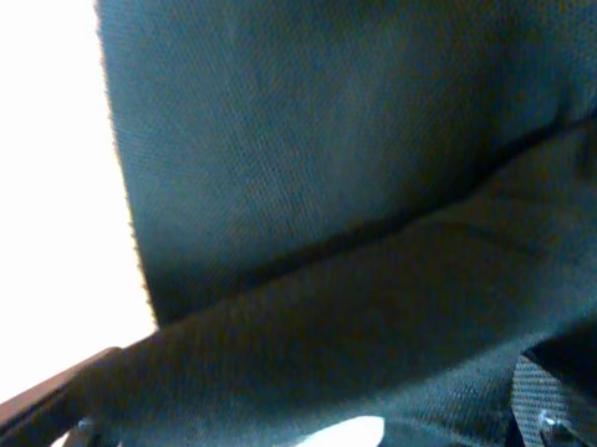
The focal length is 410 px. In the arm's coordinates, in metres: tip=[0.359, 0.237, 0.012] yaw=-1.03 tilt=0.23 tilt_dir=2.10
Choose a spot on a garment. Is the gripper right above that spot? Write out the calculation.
Garment: pixel (422, 174)
Going straight down, the gripper lands at: (320, 369)
Offset right in the image ≈ 0.020 m
Offset up in the image ≈ 0.043 m
Image right, in the arm's axes = (cos(yaw), sin(yaw)) = (cos(-1.03), sin(-1.03)) = (0.515, -0.857)
Image up, in the arm's axes = (-sin(yaw), cos(yaw)) = (0.857, 0.515)
Move = offset right × image right + offset up × image up = 0.020 × (0.515, -0.857) + 0.043 × (0.857, 0.515) = (0.047, 0.005) m
New position = tip + move = (0.359, 0.237) + (0.047, 0.005) = (0.406, 0.242) m
Length of the move = √(0.047² + 0.005²) = 0.047 m
Lined up (within 0.02 m)? 0.047 ≥ 0.02, so no
